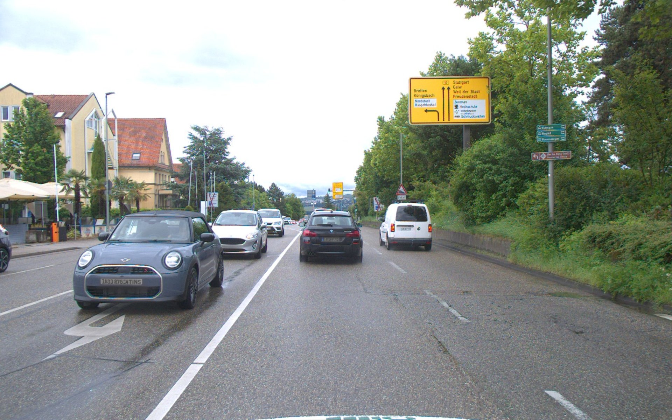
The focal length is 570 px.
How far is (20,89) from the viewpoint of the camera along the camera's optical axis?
2261 inches

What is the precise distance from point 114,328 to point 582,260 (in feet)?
32.0

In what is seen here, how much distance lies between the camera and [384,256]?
58.3 feet

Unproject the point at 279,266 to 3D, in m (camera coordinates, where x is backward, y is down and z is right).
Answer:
(-14.60, 1.47, -1.60)

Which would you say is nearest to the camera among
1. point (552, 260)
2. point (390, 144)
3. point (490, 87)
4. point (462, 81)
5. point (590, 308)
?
point (590, 308)

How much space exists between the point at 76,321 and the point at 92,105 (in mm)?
62398

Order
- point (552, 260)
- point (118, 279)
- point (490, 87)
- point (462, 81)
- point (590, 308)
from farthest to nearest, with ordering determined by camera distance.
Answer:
point (490, 87) → point (462, 81) → point (552, 260) → point (590, 308) → point (118, 279)

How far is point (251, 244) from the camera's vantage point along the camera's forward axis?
1724 centimetres

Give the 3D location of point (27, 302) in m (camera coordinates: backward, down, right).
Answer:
(-8.97, 1.45, -4.98)

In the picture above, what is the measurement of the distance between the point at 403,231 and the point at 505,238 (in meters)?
4.16

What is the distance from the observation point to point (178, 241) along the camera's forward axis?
902 centimetres

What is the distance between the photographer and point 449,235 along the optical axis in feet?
87.0

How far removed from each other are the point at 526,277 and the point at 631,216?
8.40 ft

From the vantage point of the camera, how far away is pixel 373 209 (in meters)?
71.5

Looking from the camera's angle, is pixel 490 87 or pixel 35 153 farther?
pixel 35 153

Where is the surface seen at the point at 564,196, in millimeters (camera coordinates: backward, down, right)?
(-15338, -264, 6052)

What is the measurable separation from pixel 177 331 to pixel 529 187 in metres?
13.6

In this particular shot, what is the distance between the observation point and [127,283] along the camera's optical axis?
26.4 feet

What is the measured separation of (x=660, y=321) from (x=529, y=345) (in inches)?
103

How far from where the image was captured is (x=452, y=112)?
979 inches

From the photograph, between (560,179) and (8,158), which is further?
(8,158)

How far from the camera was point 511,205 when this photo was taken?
67.8 feet

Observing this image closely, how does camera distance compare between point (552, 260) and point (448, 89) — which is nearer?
point (552, 260)
